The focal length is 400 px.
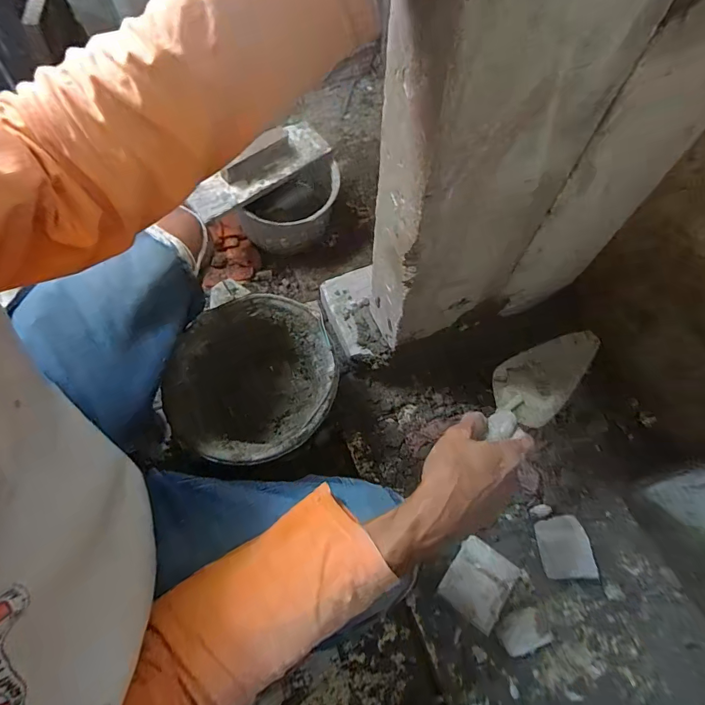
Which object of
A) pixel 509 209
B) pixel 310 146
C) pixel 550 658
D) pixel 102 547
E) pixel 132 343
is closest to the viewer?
pixel 102 547

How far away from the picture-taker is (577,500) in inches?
26.27

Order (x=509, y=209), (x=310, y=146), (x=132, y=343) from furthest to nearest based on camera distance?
(x=310, y=146)
(x=132, y=343)
(x=509, y=209)

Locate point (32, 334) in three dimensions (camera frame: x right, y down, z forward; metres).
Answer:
(-0.370, -0.021, 0.461)

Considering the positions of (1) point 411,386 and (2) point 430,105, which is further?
(1) point 411,386

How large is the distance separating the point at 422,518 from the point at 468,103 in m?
0.33

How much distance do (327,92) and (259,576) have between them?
4.227 feet

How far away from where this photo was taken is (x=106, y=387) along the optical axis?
1.623ft

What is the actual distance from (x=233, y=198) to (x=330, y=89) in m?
0.66

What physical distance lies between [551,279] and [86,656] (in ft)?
2.52

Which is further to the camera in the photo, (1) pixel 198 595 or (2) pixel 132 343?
(2) pixel 132 343

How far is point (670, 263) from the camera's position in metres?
0.59

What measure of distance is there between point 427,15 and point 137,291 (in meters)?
0.44

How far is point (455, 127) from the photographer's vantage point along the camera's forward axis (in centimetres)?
32.1

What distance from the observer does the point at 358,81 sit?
1.17 metres

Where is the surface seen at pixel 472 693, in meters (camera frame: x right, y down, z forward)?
(0.185, 0.525, 0.605)

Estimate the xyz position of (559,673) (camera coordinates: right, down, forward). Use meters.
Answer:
(0.310, 0.479, 0.587)

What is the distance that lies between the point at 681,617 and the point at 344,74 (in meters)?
1.46

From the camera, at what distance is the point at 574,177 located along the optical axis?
0.46 m

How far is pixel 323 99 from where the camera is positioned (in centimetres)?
116.7

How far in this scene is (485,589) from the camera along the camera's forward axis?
1.810ft

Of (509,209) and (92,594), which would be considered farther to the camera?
(509,209)

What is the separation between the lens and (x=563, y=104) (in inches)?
13.84
